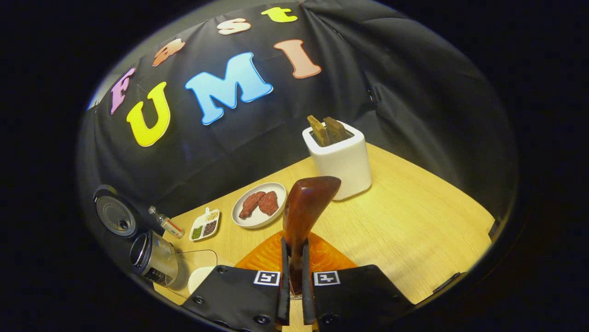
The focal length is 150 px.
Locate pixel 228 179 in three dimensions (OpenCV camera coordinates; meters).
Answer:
(-0.349, 0.060, 0.699)

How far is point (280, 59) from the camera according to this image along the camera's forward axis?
0.532 meters

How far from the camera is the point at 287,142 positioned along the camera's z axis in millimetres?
717

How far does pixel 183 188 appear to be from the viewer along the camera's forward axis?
24.93 inches

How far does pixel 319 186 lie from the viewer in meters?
0.089

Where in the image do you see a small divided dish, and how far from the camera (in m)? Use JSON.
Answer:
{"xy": [204, 225], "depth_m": 0.444}

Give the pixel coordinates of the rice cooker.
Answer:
[154, 258]

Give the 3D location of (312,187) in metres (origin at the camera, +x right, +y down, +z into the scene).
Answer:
(0.009, 0.013, 0.088)

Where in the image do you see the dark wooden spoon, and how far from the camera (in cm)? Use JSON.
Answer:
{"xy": [307, 203], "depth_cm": 8.8}

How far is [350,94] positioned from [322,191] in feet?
2.620

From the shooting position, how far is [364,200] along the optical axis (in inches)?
12.77

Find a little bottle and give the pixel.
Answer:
(166,224)

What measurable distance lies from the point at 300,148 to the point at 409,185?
1.803ft

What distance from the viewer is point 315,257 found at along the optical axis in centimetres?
9.1

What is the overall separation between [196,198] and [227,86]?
67.3 cm

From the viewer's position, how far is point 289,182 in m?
0.523

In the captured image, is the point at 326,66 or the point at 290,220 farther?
the point at 326,66

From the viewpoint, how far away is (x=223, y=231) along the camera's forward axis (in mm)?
406

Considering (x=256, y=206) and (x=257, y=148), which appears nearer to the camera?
(x=256, y=206)

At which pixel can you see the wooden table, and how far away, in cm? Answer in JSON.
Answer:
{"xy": [414, 230], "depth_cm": 19.3}

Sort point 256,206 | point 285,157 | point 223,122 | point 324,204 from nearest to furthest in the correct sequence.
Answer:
point 324,204 → point 256,206 → point 223,122 → point 285,157

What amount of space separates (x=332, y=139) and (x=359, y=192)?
169 mm
